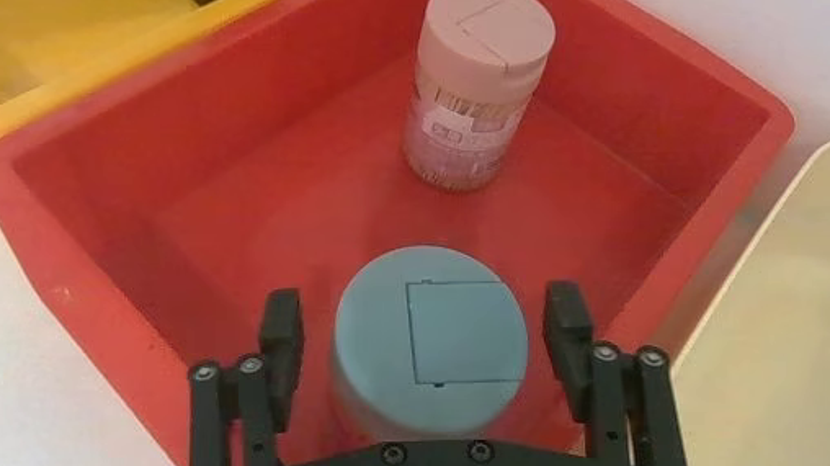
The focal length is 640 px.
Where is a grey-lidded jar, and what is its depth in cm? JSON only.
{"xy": [430, 342], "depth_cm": 15.8}
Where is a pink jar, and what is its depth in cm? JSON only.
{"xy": [473, 89], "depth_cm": 23.5}
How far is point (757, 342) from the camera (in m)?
0.265
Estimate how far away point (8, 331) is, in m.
0.228
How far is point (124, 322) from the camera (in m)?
0.166
